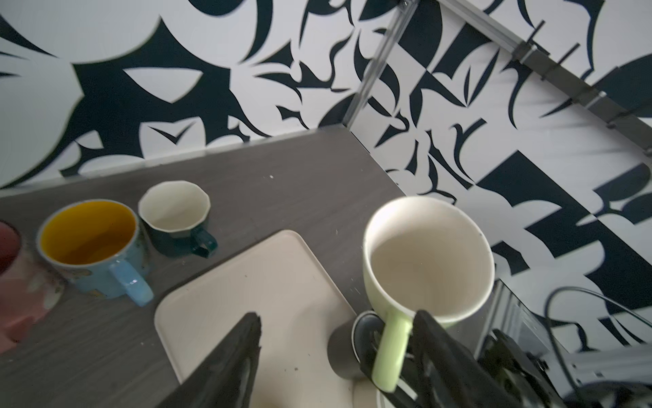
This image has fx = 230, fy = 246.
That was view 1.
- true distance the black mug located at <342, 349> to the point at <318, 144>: 54.8 cm.
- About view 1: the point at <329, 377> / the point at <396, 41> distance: 83.1 cm.
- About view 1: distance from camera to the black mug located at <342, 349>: 36.0 cm.
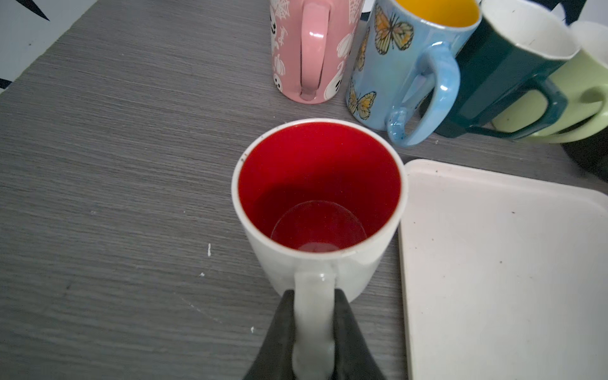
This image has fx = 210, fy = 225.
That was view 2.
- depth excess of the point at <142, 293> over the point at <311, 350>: 9.8 cm.
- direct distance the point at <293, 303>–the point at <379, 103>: 19.8 cm.
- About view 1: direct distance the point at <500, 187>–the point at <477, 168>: 7.6 cm.
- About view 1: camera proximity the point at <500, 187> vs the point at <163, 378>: The point at <163, 378>.
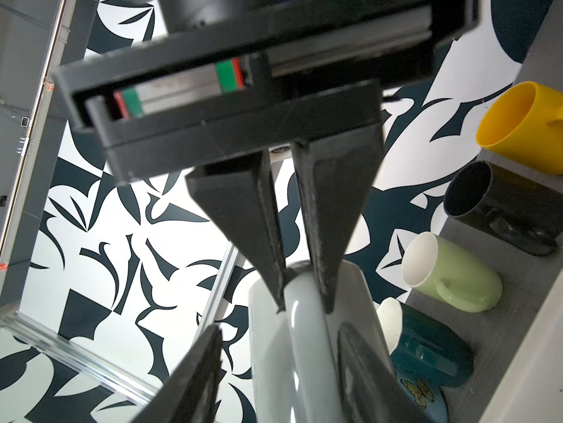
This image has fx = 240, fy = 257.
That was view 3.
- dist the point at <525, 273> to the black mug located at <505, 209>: 9.0 cm.
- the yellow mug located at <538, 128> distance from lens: 26.8 cm.
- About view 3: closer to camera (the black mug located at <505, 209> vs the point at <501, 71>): The black mug located at <505, 209>.
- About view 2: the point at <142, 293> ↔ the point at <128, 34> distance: 29.4 cm.
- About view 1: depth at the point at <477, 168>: 66.9 cm.
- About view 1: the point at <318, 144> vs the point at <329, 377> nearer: The point at <329, 377>.
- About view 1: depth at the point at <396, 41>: 71.2 cm.
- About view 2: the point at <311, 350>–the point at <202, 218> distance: 16.0 cm.
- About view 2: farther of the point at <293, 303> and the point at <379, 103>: The point at <379, 103>.
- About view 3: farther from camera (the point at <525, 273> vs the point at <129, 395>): The point at <129, 395>.
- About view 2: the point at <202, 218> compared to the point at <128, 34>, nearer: The point at <202, 218>.
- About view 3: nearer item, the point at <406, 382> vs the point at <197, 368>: The point at <197, 368>.
